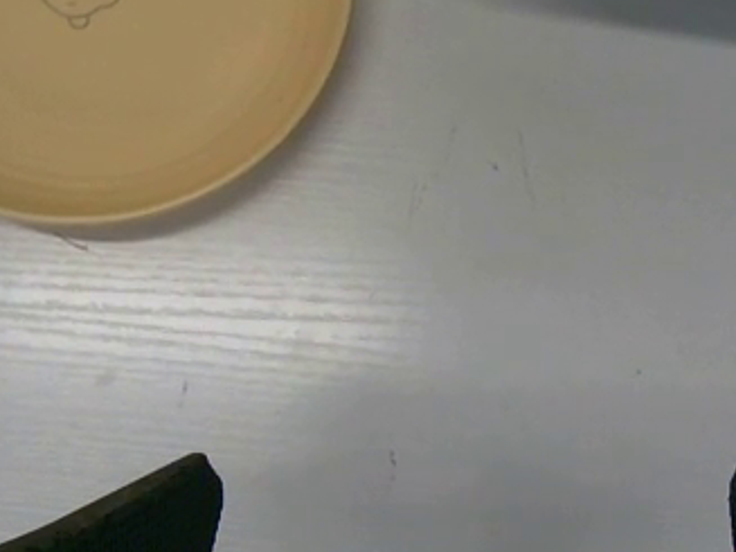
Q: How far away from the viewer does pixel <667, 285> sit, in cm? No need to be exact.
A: 36
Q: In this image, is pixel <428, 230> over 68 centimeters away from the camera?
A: no
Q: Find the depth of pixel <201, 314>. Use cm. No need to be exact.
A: 35
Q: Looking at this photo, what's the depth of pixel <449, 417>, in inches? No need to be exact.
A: 14
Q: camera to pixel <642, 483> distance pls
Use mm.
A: 347
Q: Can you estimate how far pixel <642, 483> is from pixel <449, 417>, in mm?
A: 85
